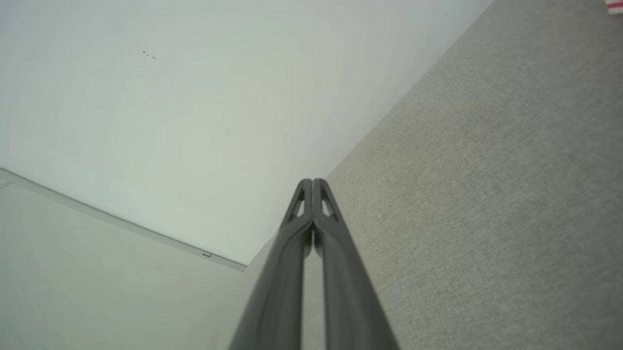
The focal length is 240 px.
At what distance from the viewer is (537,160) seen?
170 millimetres

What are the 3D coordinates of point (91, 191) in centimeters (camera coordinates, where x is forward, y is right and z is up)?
(87.5, -83.4, -7.6)

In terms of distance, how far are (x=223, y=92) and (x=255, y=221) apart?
497 millimetres

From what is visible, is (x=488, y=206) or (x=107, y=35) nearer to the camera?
(x=488, y=206)

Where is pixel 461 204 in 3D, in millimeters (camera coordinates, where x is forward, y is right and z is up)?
(205, 133, -29)

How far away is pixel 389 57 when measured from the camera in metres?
0.542

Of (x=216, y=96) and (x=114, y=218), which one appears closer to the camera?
(x=216, y=96)

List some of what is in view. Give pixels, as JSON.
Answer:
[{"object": "garment", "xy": [613, 6]}]

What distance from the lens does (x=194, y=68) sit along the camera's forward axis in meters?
0.595

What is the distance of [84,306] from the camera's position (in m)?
0.776

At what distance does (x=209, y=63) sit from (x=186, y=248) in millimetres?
852

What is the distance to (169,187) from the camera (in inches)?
33.46

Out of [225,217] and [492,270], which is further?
[225,217]

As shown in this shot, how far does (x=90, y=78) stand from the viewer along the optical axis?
63.4cm

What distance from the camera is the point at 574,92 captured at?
0.550 feet

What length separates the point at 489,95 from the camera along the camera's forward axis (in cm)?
23.7

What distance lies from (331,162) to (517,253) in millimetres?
578

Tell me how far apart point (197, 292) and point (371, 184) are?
1.030 metres
